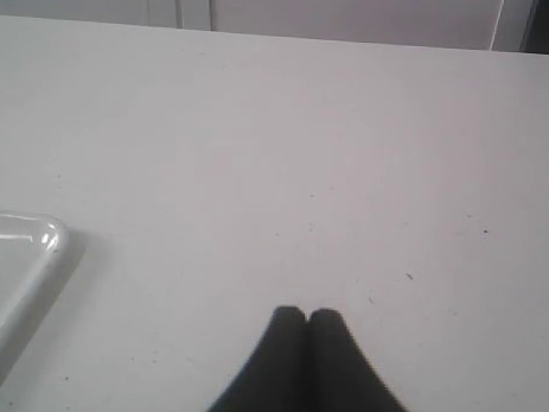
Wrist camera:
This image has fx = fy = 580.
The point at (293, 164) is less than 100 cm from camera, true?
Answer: Yes.
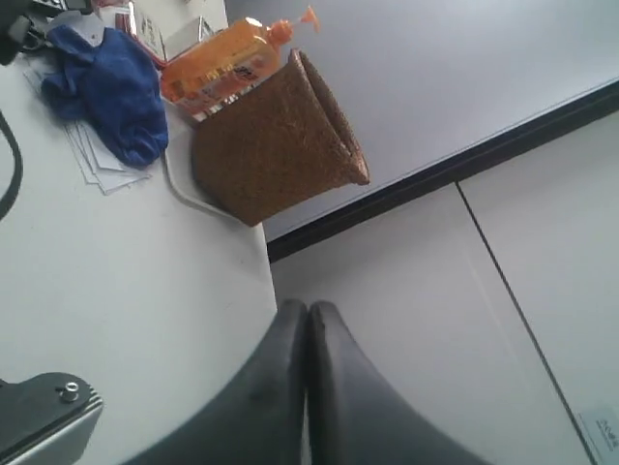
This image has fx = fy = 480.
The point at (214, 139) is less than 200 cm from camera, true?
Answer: Yes.
